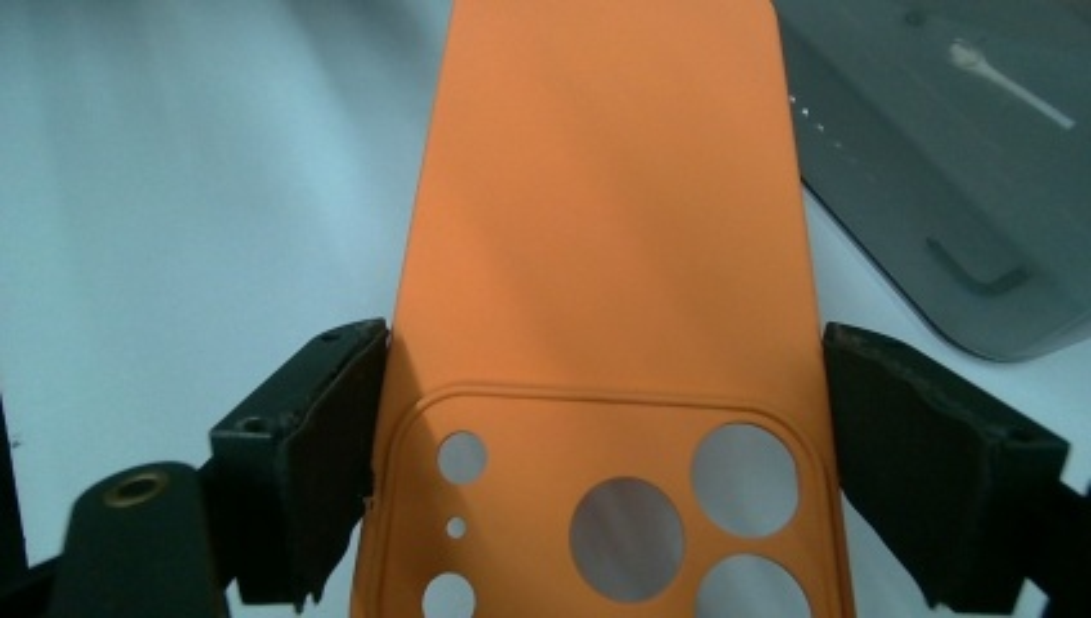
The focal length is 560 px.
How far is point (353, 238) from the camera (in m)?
0.173
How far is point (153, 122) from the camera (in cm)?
19.4
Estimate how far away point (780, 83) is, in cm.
10.1
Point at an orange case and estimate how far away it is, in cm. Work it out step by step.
Location: (608, 315)
Edges: (397, 309), (814, 309)
Apparent size = 814 - 397 = 417 px
Real size ≈ 6.4 cm
Depth = focal length · real size / apparent size = 560 · 6.4 / 417 = 8.6 cm
